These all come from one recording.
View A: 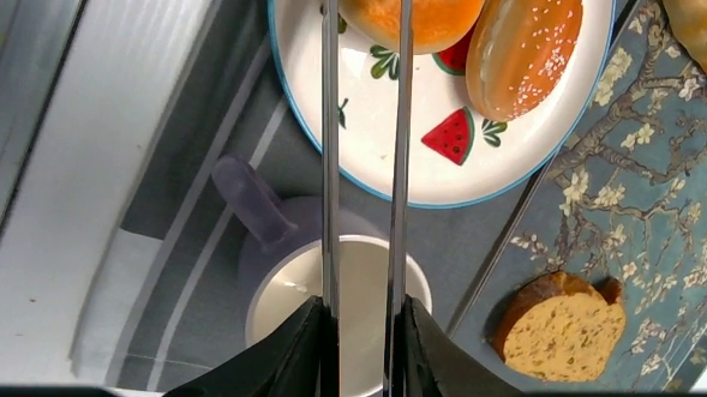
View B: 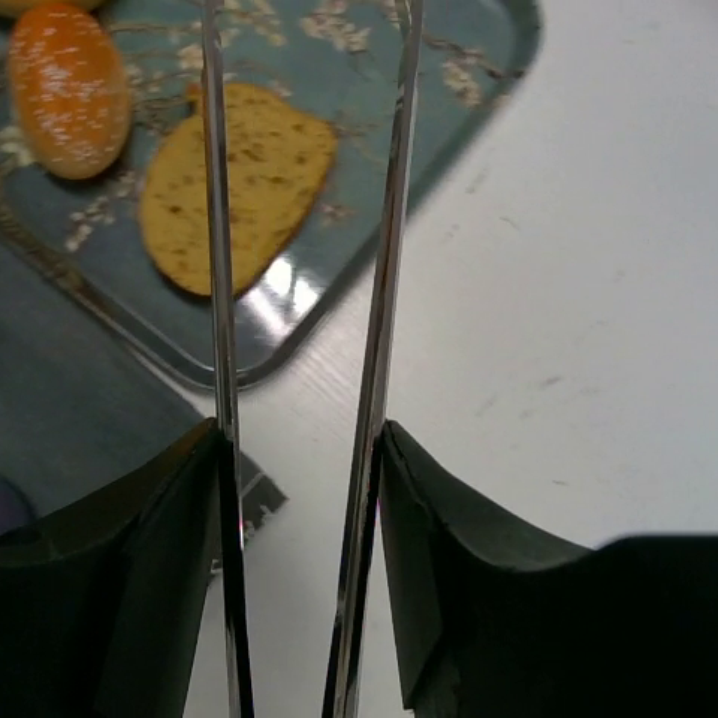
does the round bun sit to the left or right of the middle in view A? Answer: right
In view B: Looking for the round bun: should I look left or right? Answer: left
